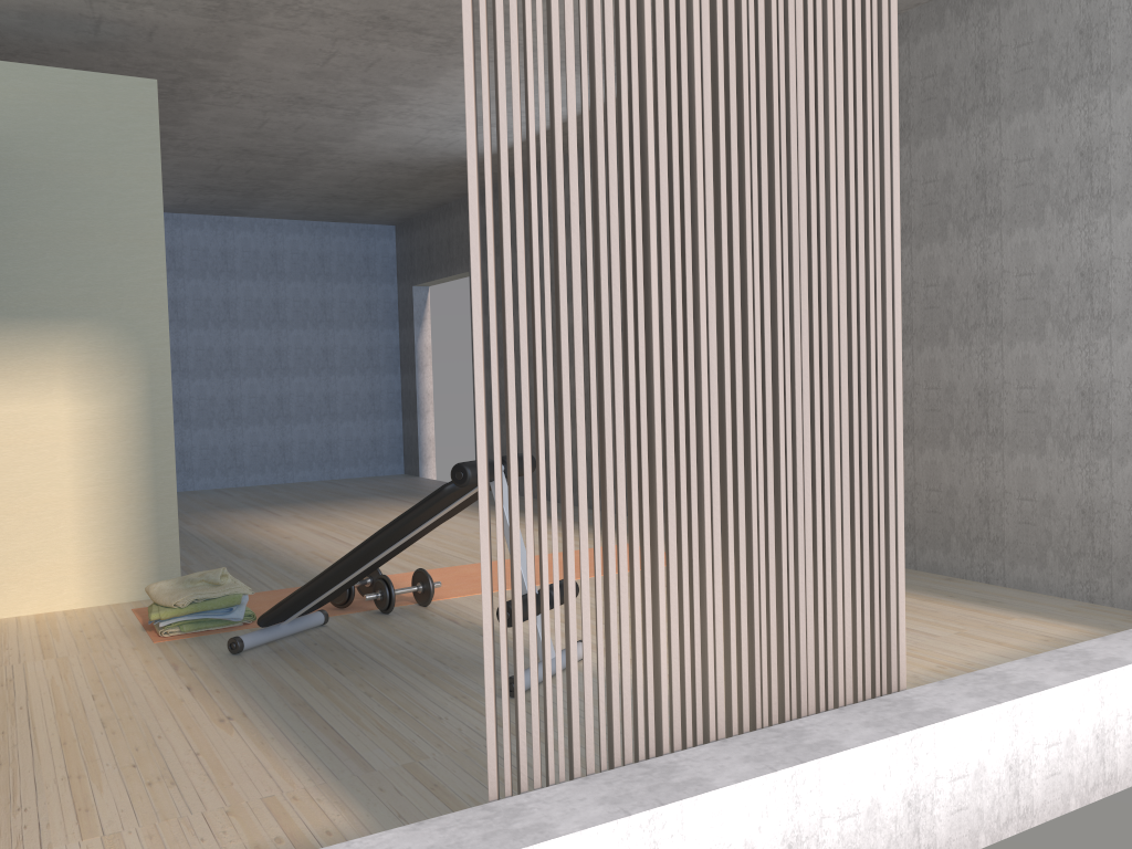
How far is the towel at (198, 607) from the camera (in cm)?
420.9
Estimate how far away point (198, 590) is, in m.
4.171
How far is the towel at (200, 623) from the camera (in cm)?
425.6
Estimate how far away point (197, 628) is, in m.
4.232
